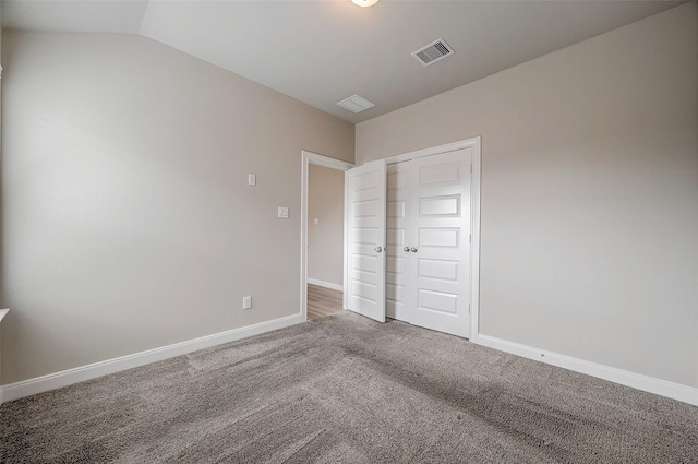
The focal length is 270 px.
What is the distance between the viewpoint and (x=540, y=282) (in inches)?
100

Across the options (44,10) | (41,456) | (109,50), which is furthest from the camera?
(109,50)

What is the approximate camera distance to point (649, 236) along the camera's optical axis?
2070mm

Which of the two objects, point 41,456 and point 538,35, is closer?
point 41,456

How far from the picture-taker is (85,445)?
4.92 ft

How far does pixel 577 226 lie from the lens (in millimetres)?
2363

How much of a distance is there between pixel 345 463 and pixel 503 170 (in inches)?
110

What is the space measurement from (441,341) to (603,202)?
6.42ft

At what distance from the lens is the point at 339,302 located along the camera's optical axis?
180 inches

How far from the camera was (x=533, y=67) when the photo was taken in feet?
8.46

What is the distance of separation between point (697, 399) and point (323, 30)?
3.87m

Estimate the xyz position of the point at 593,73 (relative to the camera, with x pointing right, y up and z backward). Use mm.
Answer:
(2062, 1332, -2287)

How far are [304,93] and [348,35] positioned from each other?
1.13 m

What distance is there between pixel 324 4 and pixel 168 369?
3.14m

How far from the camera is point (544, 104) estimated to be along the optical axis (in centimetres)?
253

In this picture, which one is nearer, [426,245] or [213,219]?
[213,219]

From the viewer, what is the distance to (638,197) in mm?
2111

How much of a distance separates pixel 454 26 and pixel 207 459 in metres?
3.33

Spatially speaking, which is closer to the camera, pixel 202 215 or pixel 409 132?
pixel 202 215

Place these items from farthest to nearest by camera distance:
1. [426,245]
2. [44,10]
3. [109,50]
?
[426,245], [109,50], [44,10]

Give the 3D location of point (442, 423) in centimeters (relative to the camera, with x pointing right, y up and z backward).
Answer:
(58, -118, -169)

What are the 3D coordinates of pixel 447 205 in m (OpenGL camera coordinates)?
(1.16, 0.31, -3.18)

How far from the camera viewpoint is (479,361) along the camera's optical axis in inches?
99.1
